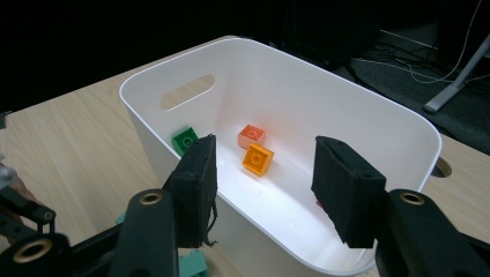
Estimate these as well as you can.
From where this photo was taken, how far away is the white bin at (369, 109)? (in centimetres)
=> approx. 25.2 centimetres
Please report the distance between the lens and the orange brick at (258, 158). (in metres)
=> approx. 0.341 metres
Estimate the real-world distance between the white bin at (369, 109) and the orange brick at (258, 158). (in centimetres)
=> approx. 15.0 centimetres
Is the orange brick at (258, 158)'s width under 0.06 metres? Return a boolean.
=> true
